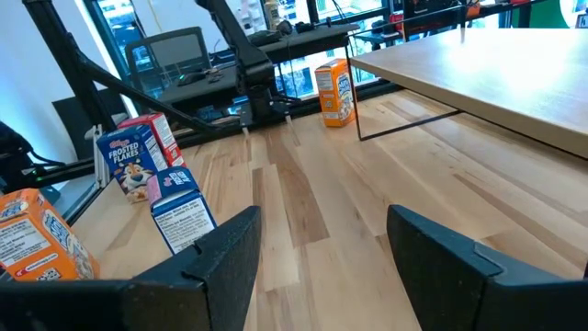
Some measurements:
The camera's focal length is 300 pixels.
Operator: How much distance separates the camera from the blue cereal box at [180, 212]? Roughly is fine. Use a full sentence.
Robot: The image puts the blue cereal box at [180, 212] at a depth of 234 millimetres.
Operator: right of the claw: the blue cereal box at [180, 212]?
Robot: no
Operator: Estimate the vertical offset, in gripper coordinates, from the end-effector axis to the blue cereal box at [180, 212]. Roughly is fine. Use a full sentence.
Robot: In gripper coordinates, the vertical correction needed to align with the blue cereal box at [180, 212] is 61 millimetres down.
